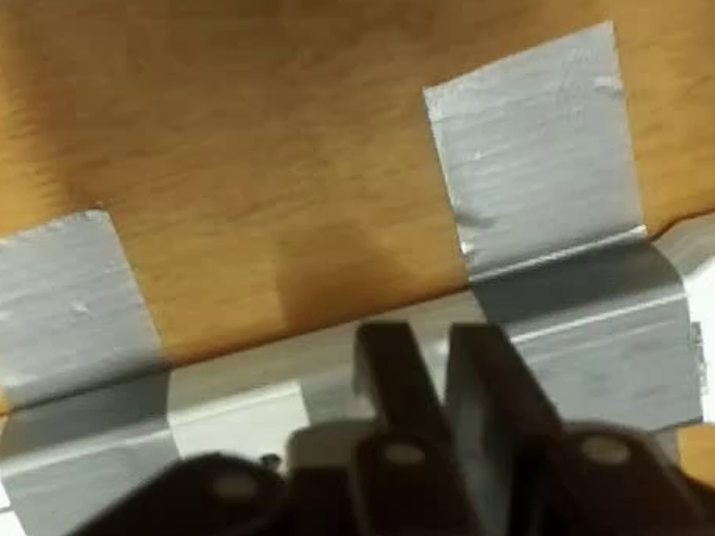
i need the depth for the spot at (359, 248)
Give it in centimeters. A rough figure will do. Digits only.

30

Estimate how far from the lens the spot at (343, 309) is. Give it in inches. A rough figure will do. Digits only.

12

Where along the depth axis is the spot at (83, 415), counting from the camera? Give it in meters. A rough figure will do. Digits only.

0.30

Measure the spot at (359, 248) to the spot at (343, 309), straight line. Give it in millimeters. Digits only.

18

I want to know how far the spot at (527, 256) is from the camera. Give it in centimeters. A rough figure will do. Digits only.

31

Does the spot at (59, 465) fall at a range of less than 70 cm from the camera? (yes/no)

yes

